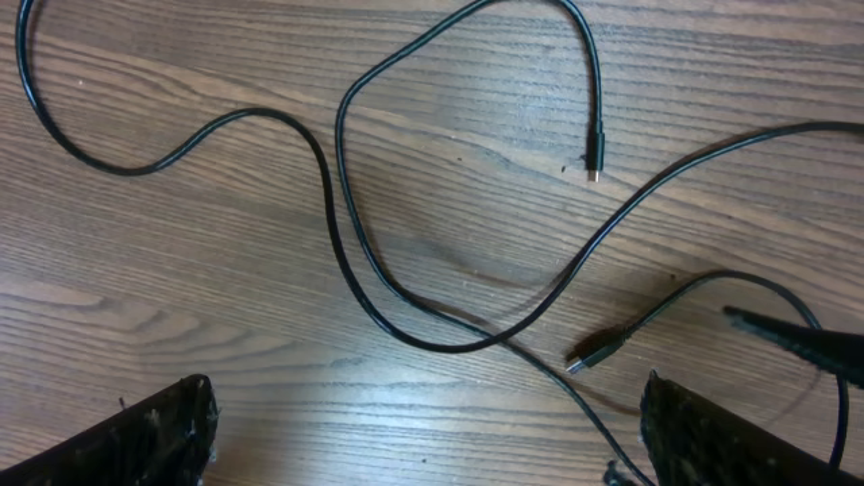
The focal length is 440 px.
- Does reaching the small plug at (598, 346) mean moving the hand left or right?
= right
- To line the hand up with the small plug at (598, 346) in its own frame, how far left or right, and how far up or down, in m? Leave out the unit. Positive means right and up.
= 0.110, -0.116
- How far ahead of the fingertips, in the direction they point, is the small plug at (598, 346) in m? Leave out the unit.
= 0.160
